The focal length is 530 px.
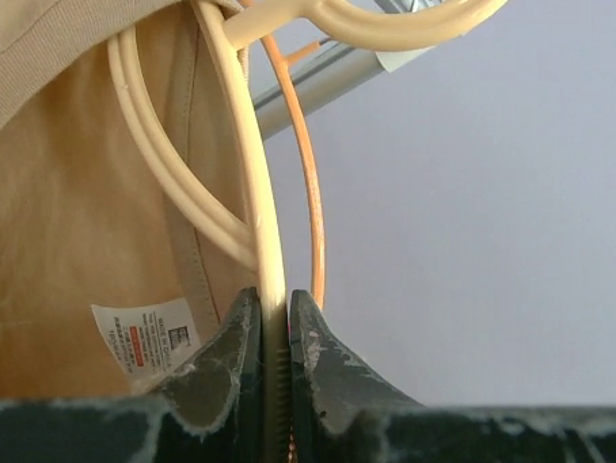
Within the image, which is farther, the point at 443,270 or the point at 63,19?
the point at 443,270

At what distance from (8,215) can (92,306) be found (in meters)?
0.040

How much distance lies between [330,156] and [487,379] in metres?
0.394

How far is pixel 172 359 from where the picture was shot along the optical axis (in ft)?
0.539

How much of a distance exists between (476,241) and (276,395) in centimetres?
66.7

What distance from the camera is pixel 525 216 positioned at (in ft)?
2.328

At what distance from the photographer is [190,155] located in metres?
0.155

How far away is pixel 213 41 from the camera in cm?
13.5

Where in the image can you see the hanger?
(266, 220)

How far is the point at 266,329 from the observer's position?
0.401 feet

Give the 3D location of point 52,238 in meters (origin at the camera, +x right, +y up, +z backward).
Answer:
(-0.082, -0.002, -0.166)

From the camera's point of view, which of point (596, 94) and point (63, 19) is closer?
point (63, 19)

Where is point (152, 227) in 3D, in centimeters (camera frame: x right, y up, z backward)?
(-4.8, 0.1, -16.1)

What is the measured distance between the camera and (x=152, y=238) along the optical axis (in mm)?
162

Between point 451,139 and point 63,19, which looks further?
point 451,139

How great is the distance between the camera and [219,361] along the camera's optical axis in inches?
3.74

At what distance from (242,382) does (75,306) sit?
0.103 m

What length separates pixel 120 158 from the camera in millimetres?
161
